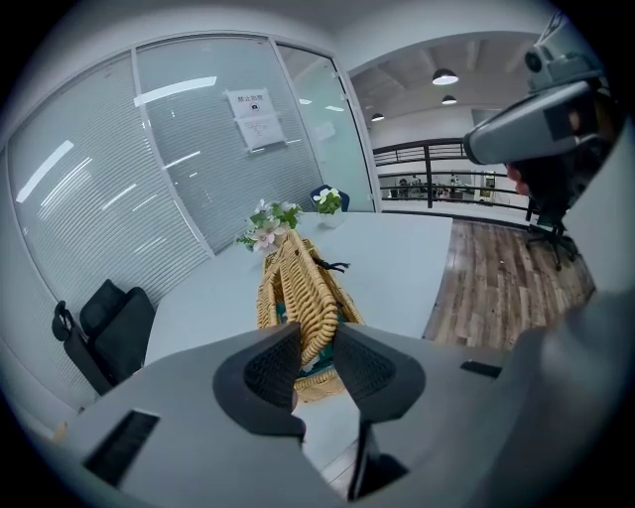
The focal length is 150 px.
the point at (226, 264) distance from lens:
0.65 metres
est. distance the point at (251, 160) to the point at (226, 264):
0.72 metres
line length the point at (256, 119) to the point at (260, 151):
0.24 metres
the point at (251, 160) depth value:
0.87 metres
